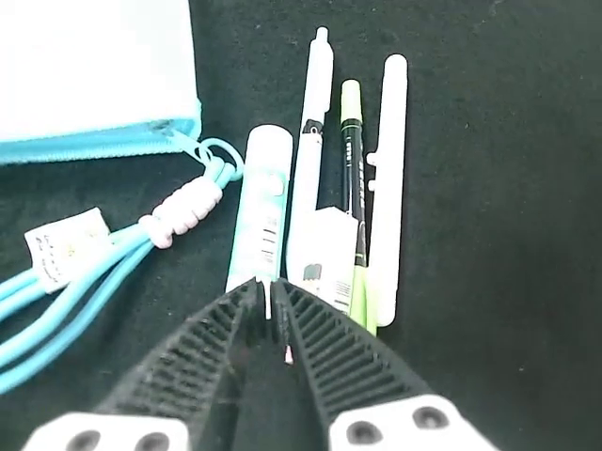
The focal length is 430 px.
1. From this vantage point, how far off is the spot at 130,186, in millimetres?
187 mm
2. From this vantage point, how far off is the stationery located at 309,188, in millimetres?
184 mm
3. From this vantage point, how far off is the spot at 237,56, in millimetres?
219 mm
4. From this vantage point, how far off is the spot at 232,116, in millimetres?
206 mm
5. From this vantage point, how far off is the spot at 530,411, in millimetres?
171 mm
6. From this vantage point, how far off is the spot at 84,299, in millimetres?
168 mm
